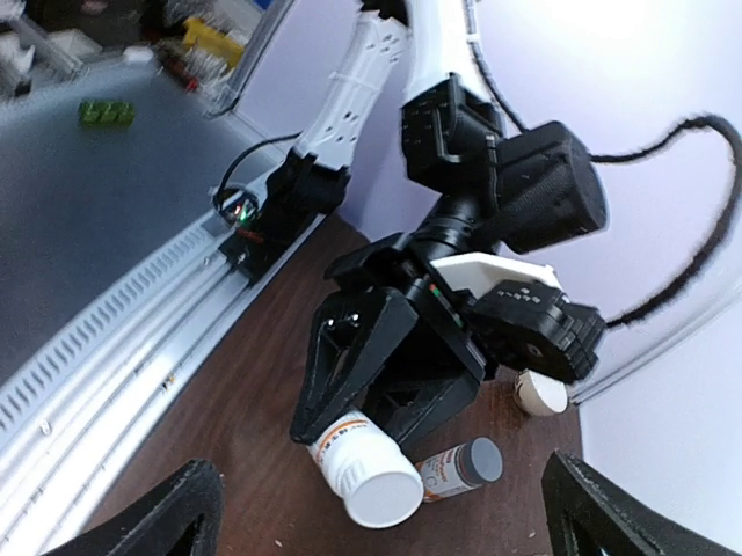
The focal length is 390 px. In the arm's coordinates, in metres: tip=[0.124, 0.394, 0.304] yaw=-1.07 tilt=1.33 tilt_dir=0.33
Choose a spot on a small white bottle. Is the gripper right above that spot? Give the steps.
Small white bottle: at (364, 466)
Going straight down, the gripper lands at: (186, 554)
Gap right in the picture ≈ 0.016 m
Gap up in the picture ≈ 0.022 m
Picture right, in the arm's axes = (cos(yaw), sin(yaw)) = (cos(-1.07), sin(-1.07)) = (0.480, -0.877)
Picture up, in the arm's axes = (-sin(yaw), cos(yaw)) = (0.877, 0.480)
Move = gap right · picture right + gap up · picture up = 0.016 · (0.480, -0.877) + 0.022 · (0.877, 0.480) = (0.027, -0.003) m
Goal = tip + move = (0.124, 0.394) + (0.027, -0.003) = (0.151, 0.391) m
Distance to move = √(0.027² + (-0.003)²) = 0.027 m
Lined up (within 0.02 m)? 0.027 ≥ 0.02, so no
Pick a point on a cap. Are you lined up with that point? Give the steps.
Cap: at (383, 491)
Going straight down, the gripper lands at: (186, 554)
Gap right in the picture ≈ 0.025 m
Gap up in the picture ≈ 0.012 m
Picture right, in the arm's axes = (cos(yaw), sin(yaw)) = (cos(-1.07), sin(-1.07)) = (0.480, -0.877)
Picture up, in the arm's axes = (-sin(yaw), cos(yaw)) = (0.877, 0.480)
Move = gap right · picture right + gap up · picture up = 0.025 · (0.480, -0.877) + 0.012 · (0.877, 0.480) = (0.023, -0.016) m
Goal = tip + move = (0.124, 0.394) + (0.023, -0.016) = (0.147, 0.378) m
Distance to move = √(0.023² + (-0.016)²) = 0.028 m
Lined up (within 0.02 m)? 0.028 ≥ 0.02, so no
